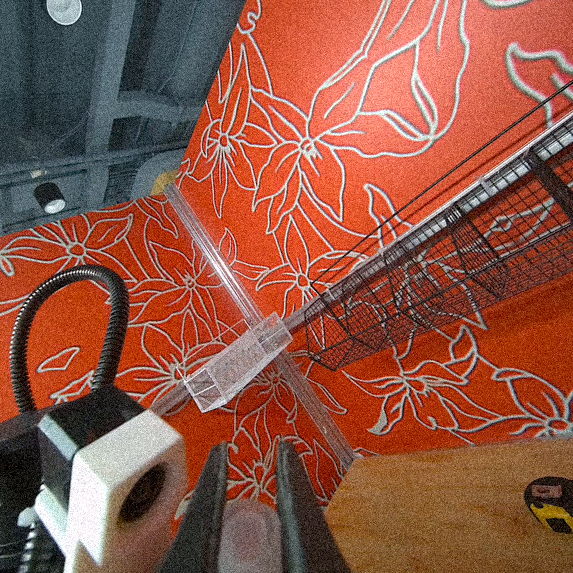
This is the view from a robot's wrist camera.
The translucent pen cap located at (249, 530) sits 3.1 centimetres from the gripper's fingertips.
